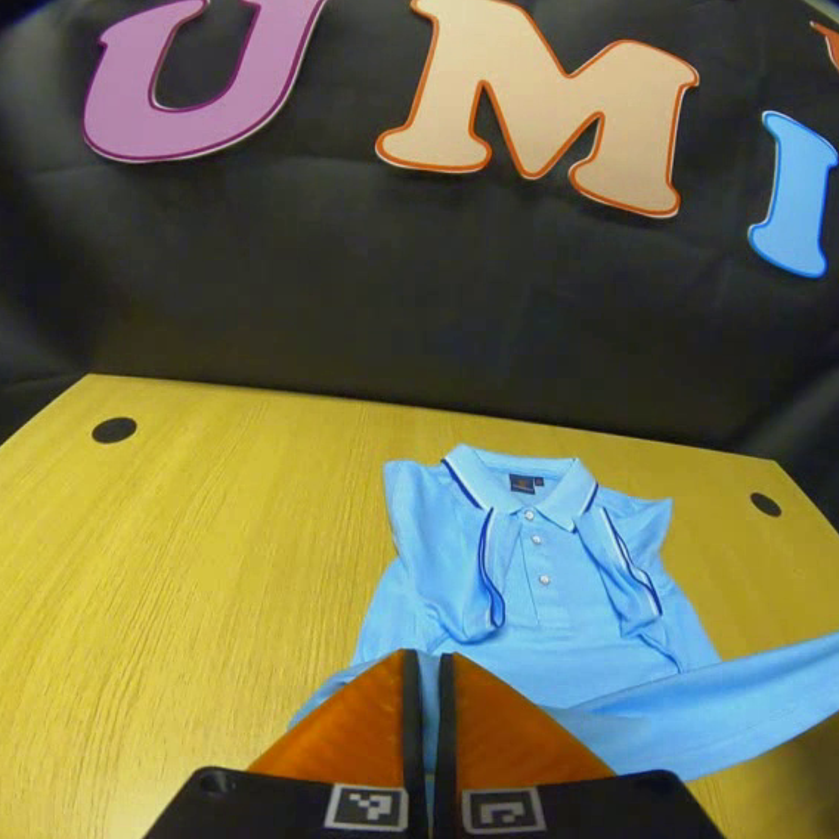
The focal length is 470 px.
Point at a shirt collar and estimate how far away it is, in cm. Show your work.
Pixel: (474, 466)
Edge pixels: (443, 462), (593, 499)
Size in pixels = √((593 − 443)² + (499 − 462)²) = 154 px
Physical size ≈ 15.8 cm
Depth = focal length × physical size / size in pixels = 470 × 15.8 / 154 = 48.2 cm
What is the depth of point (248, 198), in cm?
37.6
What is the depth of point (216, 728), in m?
0.217
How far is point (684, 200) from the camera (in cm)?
39.1
